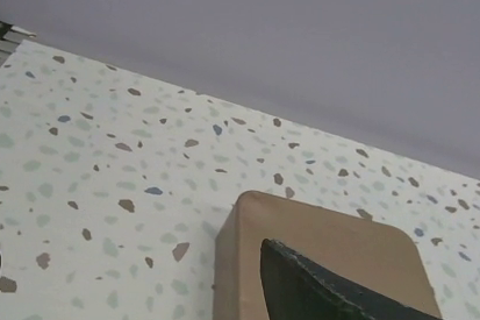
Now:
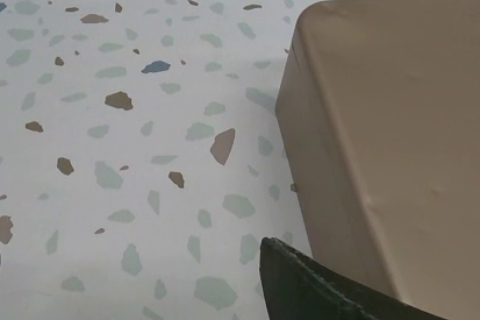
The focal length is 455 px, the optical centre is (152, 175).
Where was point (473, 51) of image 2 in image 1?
[318, 242]
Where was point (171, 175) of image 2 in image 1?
[146, 258]
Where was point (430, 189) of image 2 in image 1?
hidden
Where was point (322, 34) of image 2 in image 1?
[248, 209]
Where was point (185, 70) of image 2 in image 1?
[170, 198]
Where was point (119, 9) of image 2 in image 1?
[140, 145]
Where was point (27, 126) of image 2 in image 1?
[69, 203]
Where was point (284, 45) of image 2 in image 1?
[232, 201]
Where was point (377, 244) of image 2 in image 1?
[239, 319]
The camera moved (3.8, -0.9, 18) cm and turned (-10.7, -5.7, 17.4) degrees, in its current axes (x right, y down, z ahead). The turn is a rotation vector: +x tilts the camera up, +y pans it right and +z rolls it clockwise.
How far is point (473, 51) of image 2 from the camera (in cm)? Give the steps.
In image 1: (318, 242)
Lens distortion: too large to triangulate
Depth by eye ≈ 20.9 cm
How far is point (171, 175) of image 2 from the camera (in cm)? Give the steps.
In image 1: (146, 258)
Lens distortion: small
Without the rotation = (146, 258) rotated by (10.7, 5.7, -17.4) degrees = (203, 165)
Parallax in x = 203 - 171 = 32 px
Pixels from centre = 203 - 152 = 51 px
Depth = (focal length × move right - pixels from centre × move ahead) / parallax = (455 × 3.8 - 51 × 18) / 32 = (1729 - 918) / 32 = 811 / 32 = 25.3 cm
